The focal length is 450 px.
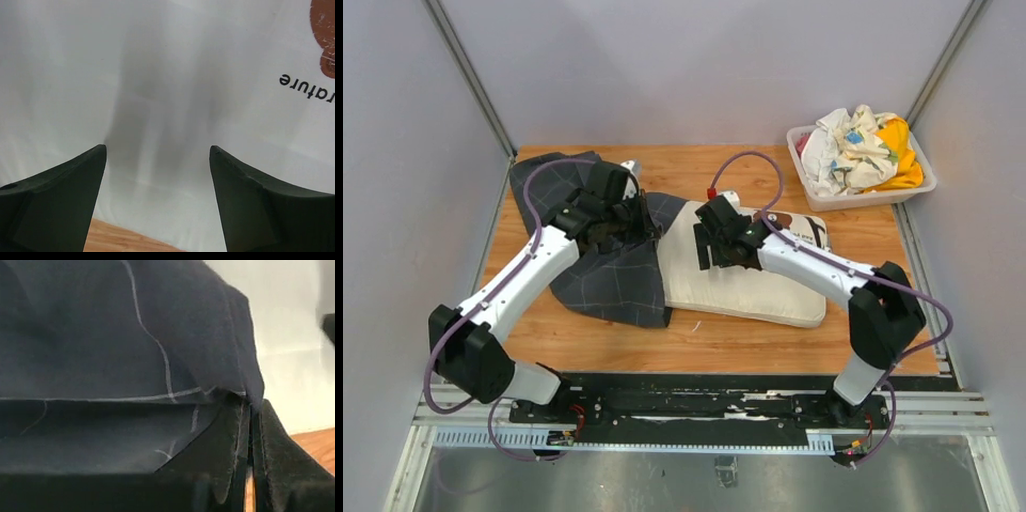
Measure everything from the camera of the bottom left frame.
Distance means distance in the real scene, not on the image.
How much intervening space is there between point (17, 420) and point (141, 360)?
6.4 centimetres

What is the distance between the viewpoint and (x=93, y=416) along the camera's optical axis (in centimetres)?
20.0

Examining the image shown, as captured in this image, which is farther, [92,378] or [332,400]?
[332,400]

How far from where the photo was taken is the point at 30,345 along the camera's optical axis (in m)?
0.194

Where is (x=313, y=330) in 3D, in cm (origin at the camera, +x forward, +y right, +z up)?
(27.6, 9.4, 3.5)

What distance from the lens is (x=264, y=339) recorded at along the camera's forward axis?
0.267m

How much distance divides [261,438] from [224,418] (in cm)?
1.7

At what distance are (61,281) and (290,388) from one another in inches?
6.57

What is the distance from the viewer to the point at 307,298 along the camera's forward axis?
26.7cm

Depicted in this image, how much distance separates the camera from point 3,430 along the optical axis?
0.683 feet

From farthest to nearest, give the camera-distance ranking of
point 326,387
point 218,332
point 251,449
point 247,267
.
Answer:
1. point 326,387
2. point 247,267
3. point 218,332
4. point 251,449

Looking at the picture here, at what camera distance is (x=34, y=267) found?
18.0 centimetres

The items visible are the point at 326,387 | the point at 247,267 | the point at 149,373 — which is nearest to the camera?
the point at 149,373

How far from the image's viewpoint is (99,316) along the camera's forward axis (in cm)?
18.4

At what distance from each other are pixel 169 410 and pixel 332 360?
151mm

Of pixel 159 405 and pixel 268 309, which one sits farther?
pixel 268 309

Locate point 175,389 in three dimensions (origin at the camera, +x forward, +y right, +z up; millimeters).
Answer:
(180, 4, -1)

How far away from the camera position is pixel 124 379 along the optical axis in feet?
0.615

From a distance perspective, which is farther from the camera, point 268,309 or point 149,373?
point 268,309

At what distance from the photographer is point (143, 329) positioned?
179 millimetres

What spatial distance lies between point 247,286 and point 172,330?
105 mm

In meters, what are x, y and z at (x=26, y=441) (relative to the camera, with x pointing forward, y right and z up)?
(0.206, -0.058, -0.023)

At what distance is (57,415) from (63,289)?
0.055 m
